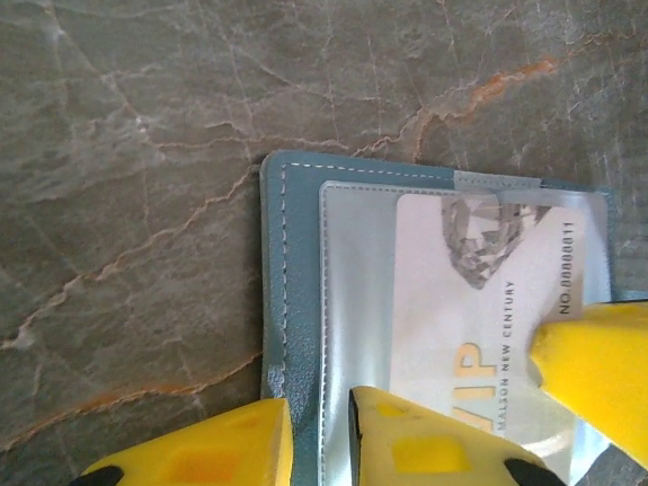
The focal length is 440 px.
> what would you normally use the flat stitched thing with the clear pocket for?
it's normally used for holding and protecting cards.
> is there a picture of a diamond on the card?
yes, there's a diamond on it
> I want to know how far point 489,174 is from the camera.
13.7 cm
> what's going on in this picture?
yellow gripper fingers are reaching over a teal card holder with a card in its clear pocket, lying on a grey-brown veined stone-look surface.
